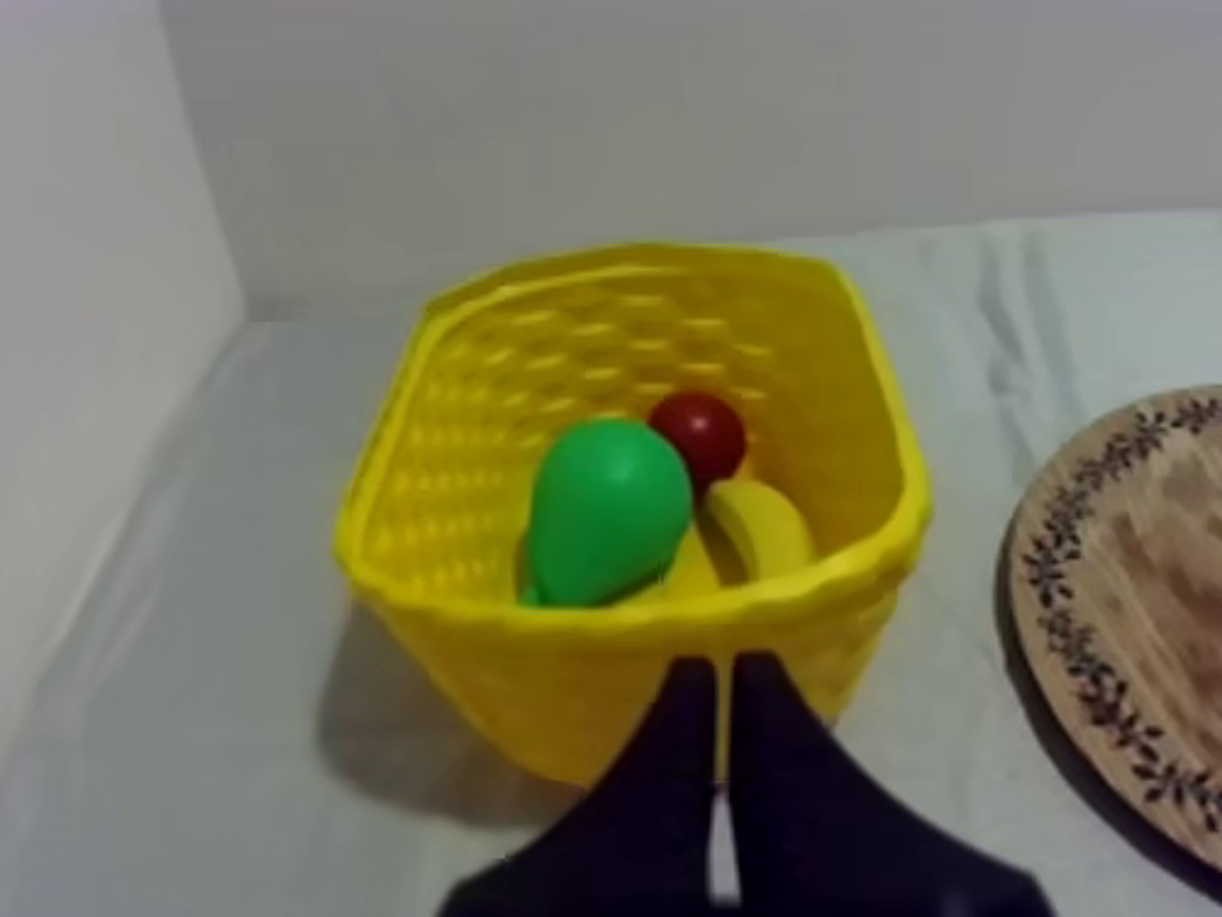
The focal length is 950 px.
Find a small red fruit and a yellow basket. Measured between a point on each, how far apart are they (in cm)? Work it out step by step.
Small red fruit: at (696, 420), depth ≈ 42.2 cm
Yellow basket: at (584, 332), depth ≈ 44.0 cm
Offset across the image ≈ 6.8 cm
Depth offset = 44.0 − 42.2 = 1.8 cm
Straight-line distance = √(offset across the image² + depth offset²) = √(6.8² + 1.8²) = 7.0 cm
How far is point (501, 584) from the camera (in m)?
0.399
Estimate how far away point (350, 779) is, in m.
0.344
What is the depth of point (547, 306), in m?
0.431
